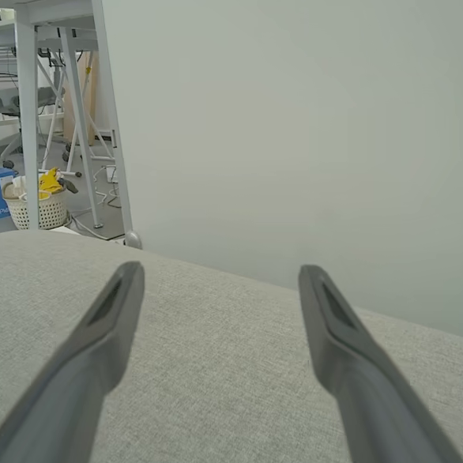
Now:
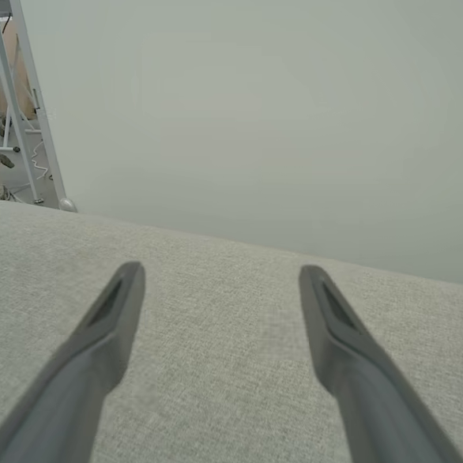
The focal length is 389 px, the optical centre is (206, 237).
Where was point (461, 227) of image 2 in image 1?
out of view
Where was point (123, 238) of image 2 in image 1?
[207, 287]
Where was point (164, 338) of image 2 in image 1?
[267, 405]
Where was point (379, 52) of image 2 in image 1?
out of view
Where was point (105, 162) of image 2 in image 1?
[175, 200]
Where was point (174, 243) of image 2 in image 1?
[258, 296]
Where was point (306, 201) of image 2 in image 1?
[380, 253]
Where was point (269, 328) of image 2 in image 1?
hidden
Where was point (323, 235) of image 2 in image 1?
[396, 289]
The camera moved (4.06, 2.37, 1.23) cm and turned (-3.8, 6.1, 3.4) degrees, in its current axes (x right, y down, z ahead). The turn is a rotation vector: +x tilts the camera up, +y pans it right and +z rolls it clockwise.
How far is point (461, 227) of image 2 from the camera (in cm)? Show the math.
Match in image 1: out of view, so can't triangulate
Estimated depth: about 45.1 cm
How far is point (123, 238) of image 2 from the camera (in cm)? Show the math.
Match in image 1: (207, 287)
Lens distortion: small
With the camera's turn undone = (207, 287) rotated by (3.8, -6.1, -3.4) degrees = (168, 262)
Shift in x = 168 - 123 = 45 px
Pixels from centre = 168 - 206 = -38 px
Depth = (focal length * move right - pixels from centre * move ahead) / shift = (389 * 4.06 - (-38) * 1.23) / 45 = (1579.34 - (-46.74)) / 45 = 1626.08 / 45 = 36.1 cm
